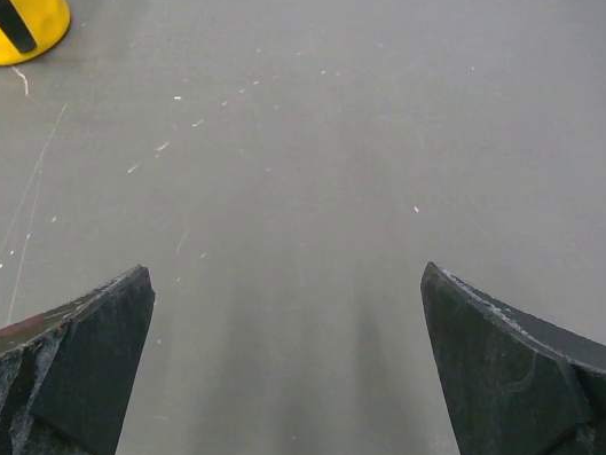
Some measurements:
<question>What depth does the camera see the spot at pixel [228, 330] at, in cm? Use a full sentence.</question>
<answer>From where the picture was taken, the spot at pixel [228, 330] is about 22.0 cm away.</answer>
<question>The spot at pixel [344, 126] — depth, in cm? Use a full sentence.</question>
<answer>The spot at pixel [344, 126] appears at a camera distance of 28.1 cm.</answer>
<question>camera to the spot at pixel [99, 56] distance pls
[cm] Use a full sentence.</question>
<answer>From where the picture was taken, the spot at pixel [99, 56] is about 32.2 cm away.</answer>
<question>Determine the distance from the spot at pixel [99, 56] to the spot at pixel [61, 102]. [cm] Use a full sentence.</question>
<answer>Going straight from the spot at pixel [99, 56] to the spot at pixel [61, 102] covers 4.8 cm.</answer>
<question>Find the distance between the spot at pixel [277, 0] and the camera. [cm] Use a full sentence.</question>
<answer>The spot at pixel [277, 0] has a depth from the camera of 34.6 cm.</answer>
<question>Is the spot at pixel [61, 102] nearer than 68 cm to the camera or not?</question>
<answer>yes</answer>
